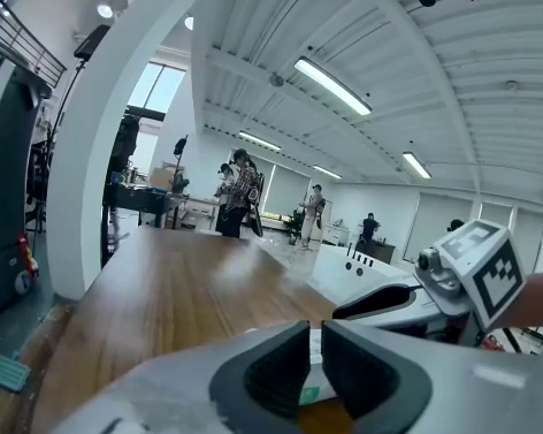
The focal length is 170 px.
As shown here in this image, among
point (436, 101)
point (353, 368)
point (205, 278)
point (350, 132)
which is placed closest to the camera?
point (353, 368)

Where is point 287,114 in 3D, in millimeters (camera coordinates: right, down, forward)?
(247, -2095, 3323)

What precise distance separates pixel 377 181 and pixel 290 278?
4.960m

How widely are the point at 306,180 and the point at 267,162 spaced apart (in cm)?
132.1

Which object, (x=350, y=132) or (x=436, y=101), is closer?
(x=436, y=101)

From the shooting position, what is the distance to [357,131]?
286.1 cm

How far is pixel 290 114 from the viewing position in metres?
3.279

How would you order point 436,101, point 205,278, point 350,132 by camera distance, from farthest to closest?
point 350,132 > point 436,101 > point 205,278

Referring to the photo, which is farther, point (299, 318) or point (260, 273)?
point (260, 273)

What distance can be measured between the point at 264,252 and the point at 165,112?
6.331m

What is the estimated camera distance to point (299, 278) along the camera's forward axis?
23.88 inches

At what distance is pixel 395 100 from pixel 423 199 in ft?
10.115

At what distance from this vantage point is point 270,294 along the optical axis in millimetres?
453

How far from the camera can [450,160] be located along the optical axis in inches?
88.40

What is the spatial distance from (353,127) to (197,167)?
4.510 m

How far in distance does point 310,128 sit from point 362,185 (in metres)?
2.494

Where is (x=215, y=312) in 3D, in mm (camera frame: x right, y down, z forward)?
(-121, 192, 330)

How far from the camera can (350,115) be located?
2586 millimetres

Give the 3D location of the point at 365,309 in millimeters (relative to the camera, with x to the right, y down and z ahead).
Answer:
(110, 112, 173)

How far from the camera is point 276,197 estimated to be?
525.9 cm

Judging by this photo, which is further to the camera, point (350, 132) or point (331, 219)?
point (331, 219)

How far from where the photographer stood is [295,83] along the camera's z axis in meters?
2.325

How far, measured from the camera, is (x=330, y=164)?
4661 mm
